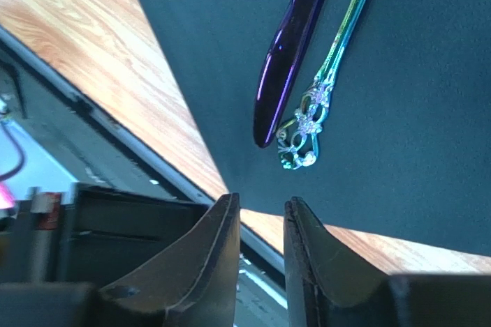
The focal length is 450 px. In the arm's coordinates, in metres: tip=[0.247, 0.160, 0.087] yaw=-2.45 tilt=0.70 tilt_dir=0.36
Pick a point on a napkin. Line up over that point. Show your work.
Napkin: at (439, 111)
Where the gripper would land: (369, 104)
Gap right in the image ≈ 0.029 m
Gap up in the image ≈ 0.008 m
Image right, in the arm's axes = (cos(yaw), sin(yaw)) = (cos(-2.45), sin(-2.45)) = (-0.770, -0.638)
Image up, in the arm's axes = (-sin(yaw), cos(yaw)) = (0.638, -0.770)
Move = gap right · image right + gap up · image up = 0.029 · (-0.770, -0.638) + 0.008 · (0.638, -0.770) = (-0.017, -0.025) m
Target = tip + move = (0.247, 0.160) + (-0.017, -0.025) = (0.230, 0.135) m
Length of the move = √((-0.017)² + (-0.025)²) = 0.030 m
Lined up to begin with (within 0.02 m)? 0.030 ≥ 0.02, so no
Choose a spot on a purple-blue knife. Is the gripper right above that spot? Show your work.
Purple-blue knife: at (297, 17)
Where the gripper would land: (369, 104)
Gap right in the image ≈ -0.037 m
Gap up in the image ≈ 0.032 m
Image right, in the arm's axes = (cos(yaw), sin(yaw)) = (cos(-2.45), sin(-2.45)) = (-0.770, -0.638)
Image up, in the arm's axes = (-sin(yaw), cos(yaw)) = (0.638, -0.770)
Move = gap right · image right + gap up · image up = -0.037 · (-0.770, -0.638) + 0.032 · (0.638, -0.770) = (0.049, -0.001) m
Target = tip + move = (0.247, 0.160) + (0.049, -0.001) = (0.296, 0.159) m
Length of the move = √(0.049² + (-0.001)²) = 0.049 m
Lined up (within 0.02 m)? 0.049 ≥ 0.02, so no
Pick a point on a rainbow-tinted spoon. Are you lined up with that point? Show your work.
Rainbow-tinted spoon: at (350, 28)
Where the gripper would land: (369, 104)
Gap right in the image ≈ -0.012 m
Gap up in the image ≈ 0.033 m
Image right, in the arm's axes = (cos(yaw), sin(yaw)) = (cos(-2.45), sin(-2.45)) = (-0.770, -0.638)
Image up, in the arm's axes = (-sin(yaw), cos(yaw)) = (0.638, -0.770)
Move = gap right · image right + gap up · image up = -0.012 · (-0.770, -0.638) + 0.033 · (0.638, -0.770) = (0.030, -0.018) m
Target = tip + move = (0.247, 0.160) + (0.030, -0.018) = (0.277, 0.142) m
Length of the move = √(0.030² + (-0.018)²) = 0.035 m
Lined up (within 0.02 m)? 0.035 ≥ 0.02, so no
